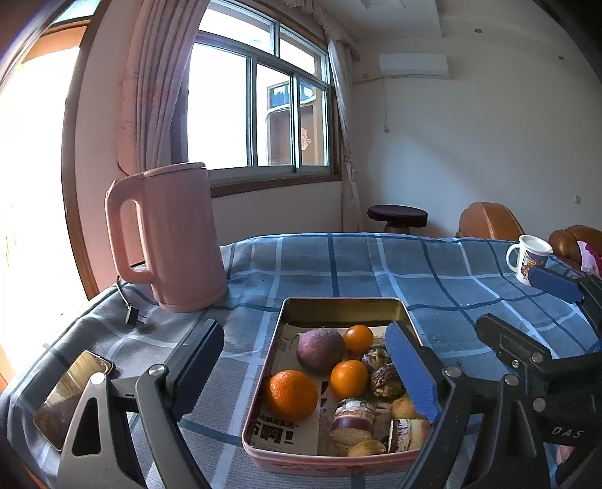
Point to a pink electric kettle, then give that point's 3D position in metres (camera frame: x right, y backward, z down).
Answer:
(169,241), at (-0.193, -0.296, -0.026)

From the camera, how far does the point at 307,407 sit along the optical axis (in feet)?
0.513

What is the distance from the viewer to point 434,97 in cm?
173.3

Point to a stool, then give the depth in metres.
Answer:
(397, 216), 1.991 metres

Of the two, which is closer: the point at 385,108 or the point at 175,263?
the point at 175,263

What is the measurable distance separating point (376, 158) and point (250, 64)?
1761mm

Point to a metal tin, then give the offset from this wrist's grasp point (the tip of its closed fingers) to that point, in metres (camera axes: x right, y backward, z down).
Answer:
(341,305), offset (0.048, -0.153, 0.023)

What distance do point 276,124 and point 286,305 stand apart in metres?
1.735

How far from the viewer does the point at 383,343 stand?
25.7 cm

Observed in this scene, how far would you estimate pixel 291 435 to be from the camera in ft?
0.494

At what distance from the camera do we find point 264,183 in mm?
1457

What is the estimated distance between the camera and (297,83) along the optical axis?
1.561 m

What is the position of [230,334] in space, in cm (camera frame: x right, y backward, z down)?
(-9.3, -27.9, 9.8)

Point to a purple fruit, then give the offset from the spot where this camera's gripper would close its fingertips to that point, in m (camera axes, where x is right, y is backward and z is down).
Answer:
(320, 350), offset (0.016, -0.072, 0.050)

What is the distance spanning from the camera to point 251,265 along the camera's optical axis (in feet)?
1.453

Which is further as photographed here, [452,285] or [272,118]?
[272,118]

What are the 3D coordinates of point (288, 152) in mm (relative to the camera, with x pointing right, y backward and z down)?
(-119, -1797, -900)

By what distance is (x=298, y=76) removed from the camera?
156.7 centimetres

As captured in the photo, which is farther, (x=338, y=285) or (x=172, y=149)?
(x=172, y=149)

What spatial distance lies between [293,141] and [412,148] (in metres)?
1.356

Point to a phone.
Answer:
(72, 395)

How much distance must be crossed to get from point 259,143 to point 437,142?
185.5 cm
